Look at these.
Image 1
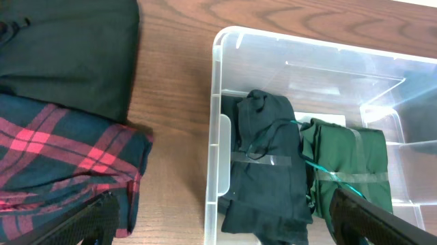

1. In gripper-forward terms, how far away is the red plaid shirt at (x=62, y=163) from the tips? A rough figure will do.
The forward distance from the fingertips along the tool axis to the red plaid shirt at (x=62, y=163) is 13 cm.
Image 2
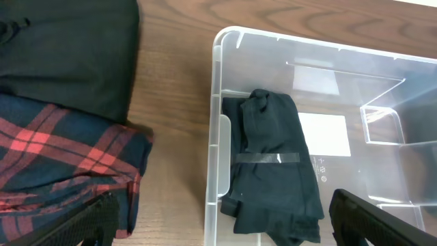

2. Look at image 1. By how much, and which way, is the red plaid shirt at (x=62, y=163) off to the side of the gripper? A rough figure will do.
Measured left/right from the fingertips, the red plaid shirt at (x=62, y=163) sits 18 cm to the left.
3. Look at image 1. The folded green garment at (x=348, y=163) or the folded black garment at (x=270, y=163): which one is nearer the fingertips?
In the comparison of the folded green garment at (x=348, y=163) and the folded black garment at (x=270, y=163), the gripper's nearest is the folded black garment.
